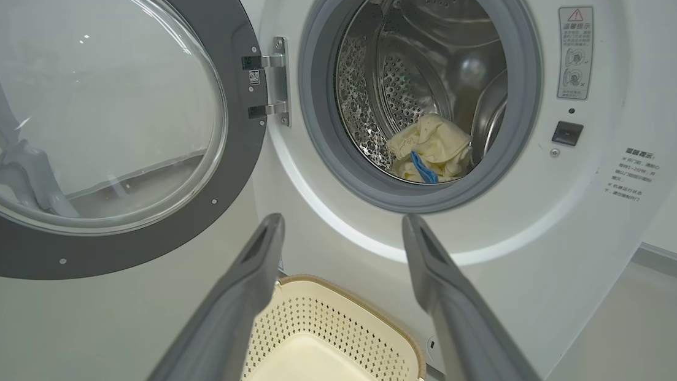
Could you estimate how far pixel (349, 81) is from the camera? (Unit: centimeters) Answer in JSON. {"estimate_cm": 70.5}
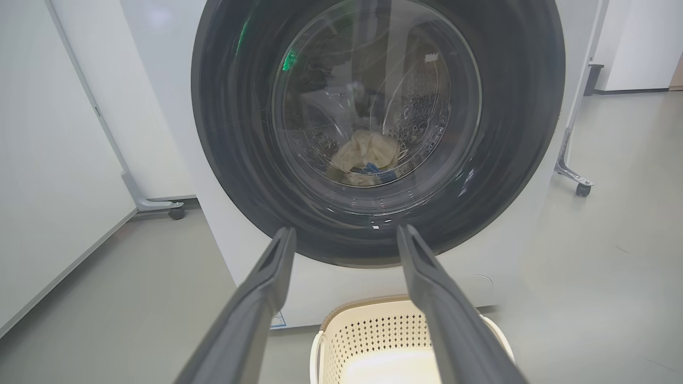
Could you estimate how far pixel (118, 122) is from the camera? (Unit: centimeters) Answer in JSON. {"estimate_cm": 85.3}
